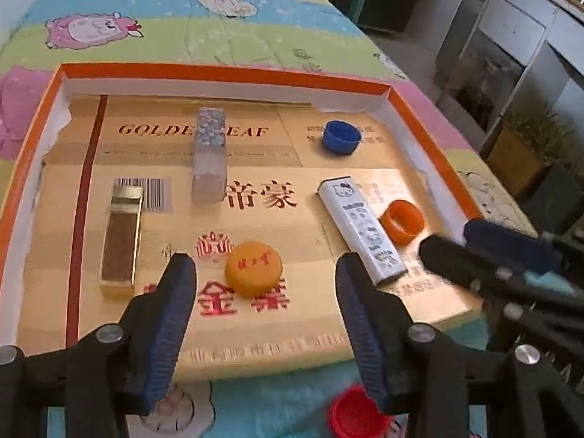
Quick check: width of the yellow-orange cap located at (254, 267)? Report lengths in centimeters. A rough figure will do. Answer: 3 cm wide.
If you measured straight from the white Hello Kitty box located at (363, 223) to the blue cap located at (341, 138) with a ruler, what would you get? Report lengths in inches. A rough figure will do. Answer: Around 4 in.
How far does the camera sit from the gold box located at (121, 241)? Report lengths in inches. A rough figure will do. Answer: Depth: 7 in.
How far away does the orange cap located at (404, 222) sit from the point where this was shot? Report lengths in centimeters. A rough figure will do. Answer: Approximately 24 cm.
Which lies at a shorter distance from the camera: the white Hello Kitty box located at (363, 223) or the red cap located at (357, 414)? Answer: It looks like the red cap is nearer.
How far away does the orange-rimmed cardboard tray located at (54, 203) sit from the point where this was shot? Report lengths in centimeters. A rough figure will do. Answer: Looks like 20 cm.
